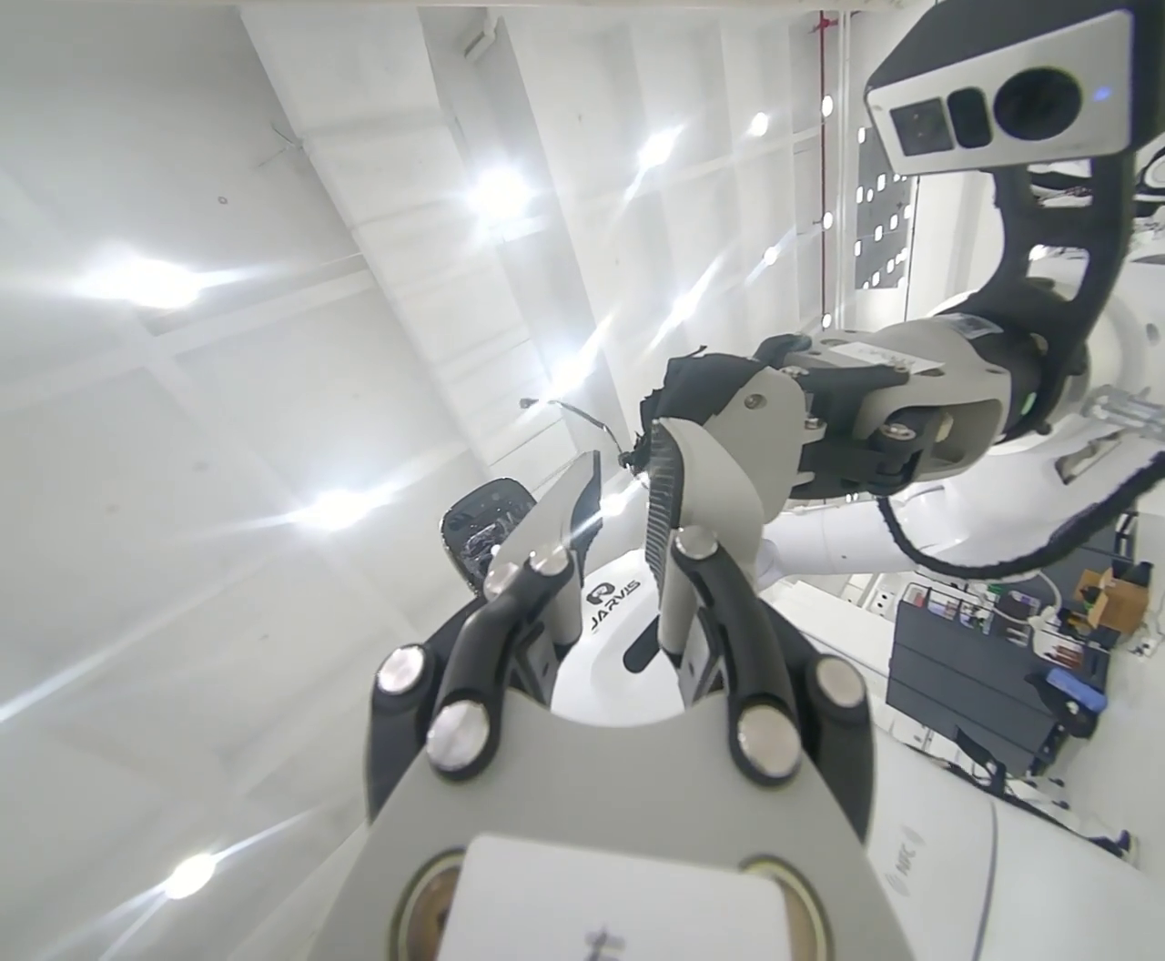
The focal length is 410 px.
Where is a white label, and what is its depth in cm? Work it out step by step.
Pixel: (528, 899)
Opposite edges: (455, 898), (783, 898)
Size in pixels = 783 - 455 = 328 px
Physical size ~ 3.9 cm
Depth = focal length * physical size / size in pixels = 410 * 3.9 / 328 = 4.9 cm
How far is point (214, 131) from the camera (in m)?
1.74
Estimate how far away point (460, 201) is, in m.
2.14
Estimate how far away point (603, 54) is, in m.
2.70
